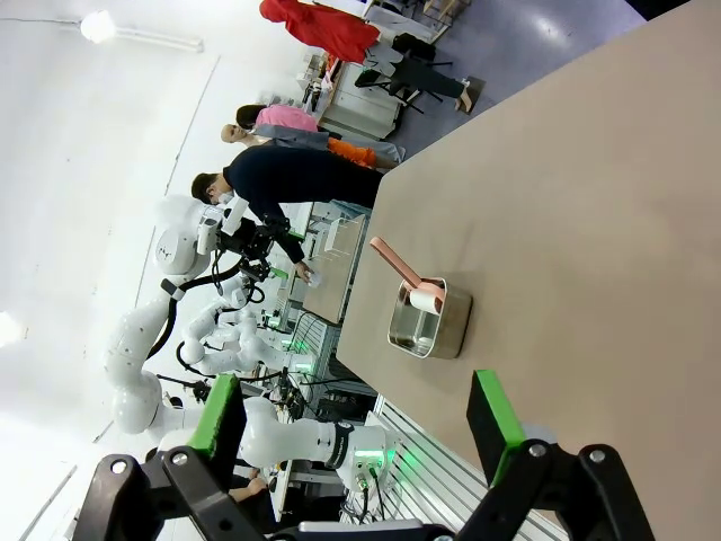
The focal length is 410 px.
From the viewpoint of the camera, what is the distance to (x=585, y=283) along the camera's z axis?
0.409m

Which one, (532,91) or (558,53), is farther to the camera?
(558,53)

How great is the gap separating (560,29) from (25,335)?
203.63 inches

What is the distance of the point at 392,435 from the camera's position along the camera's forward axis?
1.038 metres

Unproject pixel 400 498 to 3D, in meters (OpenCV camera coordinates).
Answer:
(0.094, 0.544, 0.898)

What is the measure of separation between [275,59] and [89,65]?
81.84 inches

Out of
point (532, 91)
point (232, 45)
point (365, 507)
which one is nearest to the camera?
point (532, 91)

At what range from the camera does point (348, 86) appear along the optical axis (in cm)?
361.5

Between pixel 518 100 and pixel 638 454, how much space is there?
22.39 inches

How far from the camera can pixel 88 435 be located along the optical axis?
3491mm

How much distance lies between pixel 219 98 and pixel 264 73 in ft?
1.856

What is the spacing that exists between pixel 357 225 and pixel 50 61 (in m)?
3.982

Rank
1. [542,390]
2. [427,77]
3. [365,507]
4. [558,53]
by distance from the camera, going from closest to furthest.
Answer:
[542,390]
[365,507]
[558,53]
[427,77]

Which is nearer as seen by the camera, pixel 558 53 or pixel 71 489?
pixel 558 53

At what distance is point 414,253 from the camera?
882 millimetres

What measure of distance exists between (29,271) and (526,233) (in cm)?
446.3

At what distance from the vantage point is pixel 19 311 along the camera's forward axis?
315.1 cm

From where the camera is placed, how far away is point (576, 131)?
470 mm

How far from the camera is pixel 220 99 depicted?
3.822m

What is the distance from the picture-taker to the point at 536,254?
504mm

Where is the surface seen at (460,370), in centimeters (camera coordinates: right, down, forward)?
(14.9, 14.3, 59.9)

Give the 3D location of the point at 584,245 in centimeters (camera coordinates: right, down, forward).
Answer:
(25.6, -3.5, 42.5)

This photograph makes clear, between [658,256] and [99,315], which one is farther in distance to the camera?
[99,315]
